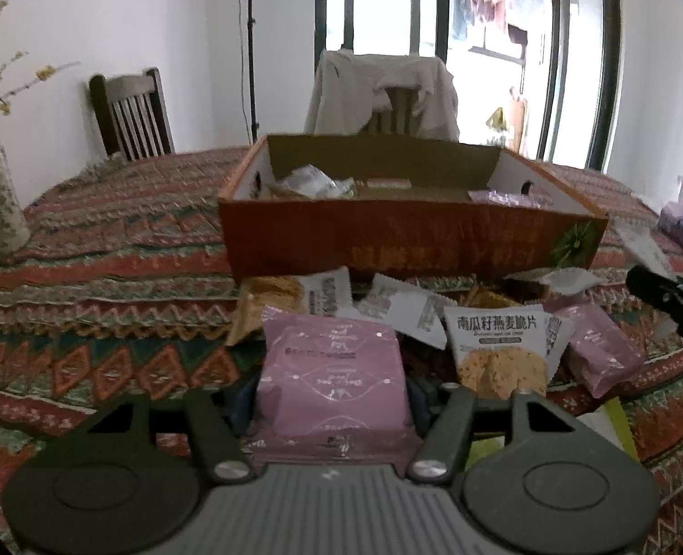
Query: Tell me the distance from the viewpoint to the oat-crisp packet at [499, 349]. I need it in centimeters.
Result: 16.7 centimeters
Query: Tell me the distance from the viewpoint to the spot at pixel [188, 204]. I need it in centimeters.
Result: 38.1 centimeters
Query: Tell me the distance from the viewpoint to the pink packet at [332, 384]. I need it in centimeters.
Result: 12.3 centimeters
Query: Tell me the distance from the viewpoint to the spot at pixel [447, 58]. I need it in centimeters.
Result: 172.7 centimeters
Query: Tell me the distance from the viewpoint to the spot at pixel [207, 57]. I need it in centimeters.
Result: 142.6 centimeters
